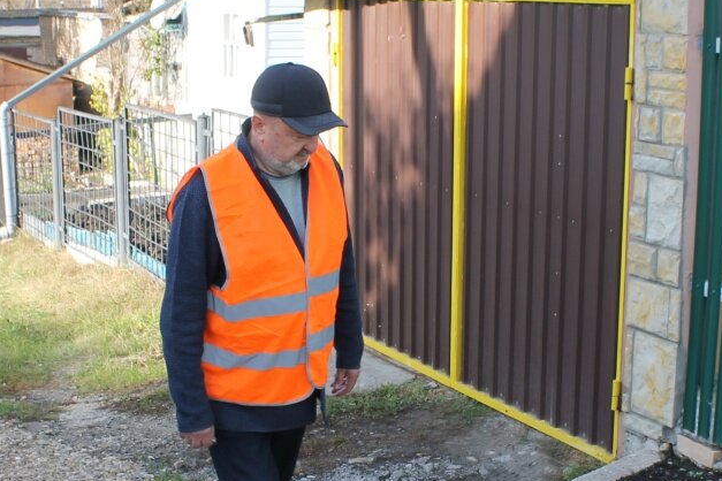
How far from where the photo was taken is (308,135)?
13.0ft

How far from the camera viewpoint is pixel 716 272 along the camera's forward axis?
547 centimetres

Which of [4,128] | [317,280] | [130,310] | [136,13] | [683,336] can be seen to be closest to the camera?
[317,280]

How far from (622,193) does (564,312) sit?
78cm

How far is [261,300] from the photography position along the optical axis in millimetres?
4061

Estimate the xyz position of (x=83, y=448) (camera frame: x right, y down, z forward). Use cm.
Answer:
(-150, 112, 710)

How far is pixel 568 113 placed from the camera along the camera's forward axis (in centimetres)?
619

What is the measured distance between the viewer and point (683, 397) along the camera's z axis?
18.6ft

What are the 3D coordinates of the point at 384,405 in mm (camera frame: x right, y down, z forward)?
(129, 921, 7305)

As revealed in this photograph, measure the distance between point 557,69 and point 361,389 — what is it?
2361mm

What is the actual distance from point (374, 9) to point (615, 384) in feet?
9.88

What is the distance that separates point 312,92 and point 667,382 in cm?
251

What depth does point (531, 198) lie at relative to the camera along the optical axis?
6.56 m

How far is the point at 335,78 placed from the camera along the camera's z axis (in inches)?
333

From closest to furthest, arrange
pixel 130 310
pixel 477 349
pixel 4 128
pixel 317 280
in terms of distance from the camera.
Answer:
1. pixel 317 280
2. pixel 477 349
3. pixel 130 310
4. pixel 4 128

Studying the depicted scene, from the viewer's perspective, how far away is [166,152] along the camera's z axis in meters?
12.8

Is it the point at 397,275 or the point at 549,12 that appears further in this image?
the point at 397,275

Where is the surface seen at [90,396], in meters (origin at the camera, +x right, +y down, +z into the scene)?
(-1.70, 0.98, 8.26)

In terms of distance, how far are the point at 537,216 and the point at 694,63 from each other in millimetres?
1359

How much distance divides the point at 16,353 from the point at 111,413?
1975 mm

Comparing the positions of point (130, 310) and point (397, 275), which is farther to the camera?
point (130, 310)

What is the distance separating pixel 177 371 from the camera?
13.2ft

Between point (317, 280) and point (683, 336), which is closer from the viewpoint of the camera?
point (317, 280)
